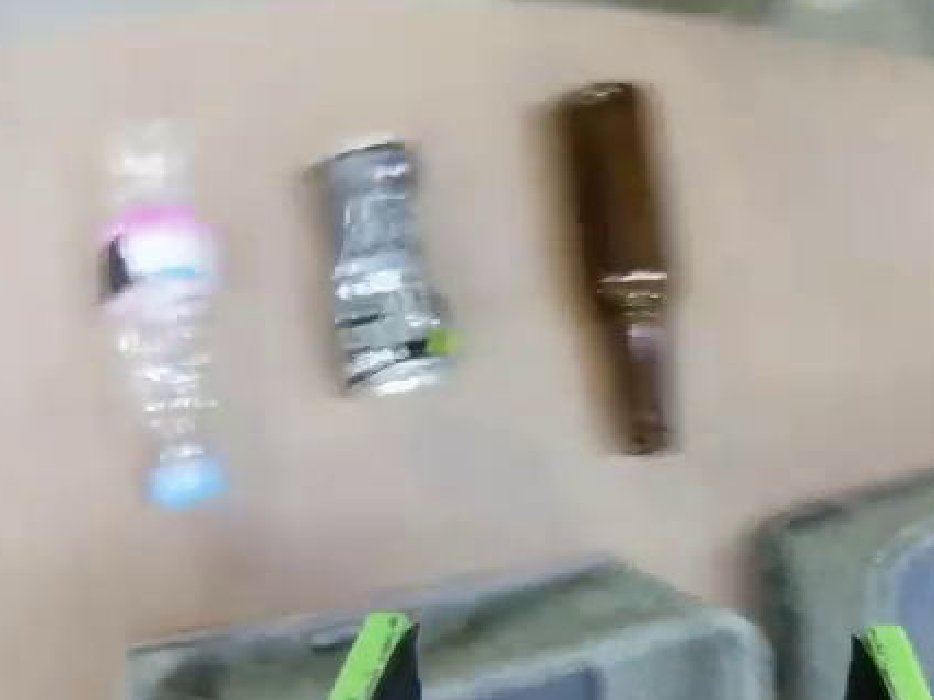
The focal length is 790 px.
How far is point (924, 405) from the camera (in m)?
0.545
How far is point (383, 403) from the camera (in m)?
0.389
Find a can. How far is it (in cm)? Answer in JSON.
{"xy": [392, 329], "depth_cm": 34.8}
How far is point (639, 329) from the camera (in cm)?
40.6
